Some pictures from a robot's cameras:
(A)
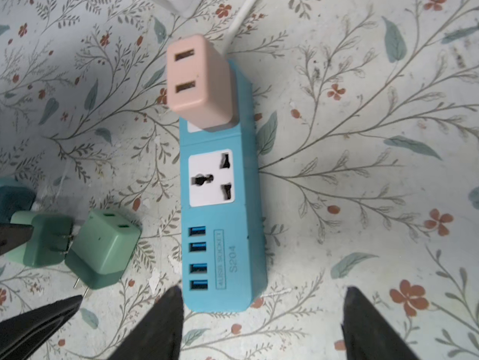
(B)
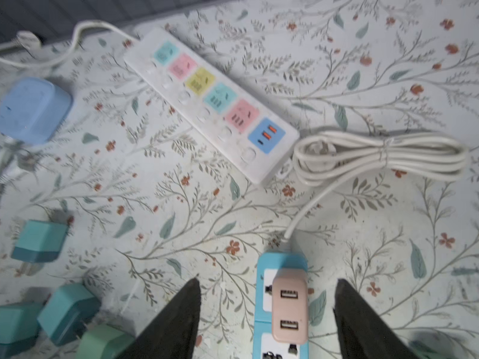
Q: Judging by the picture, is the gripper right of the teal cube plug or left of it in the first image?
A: Right
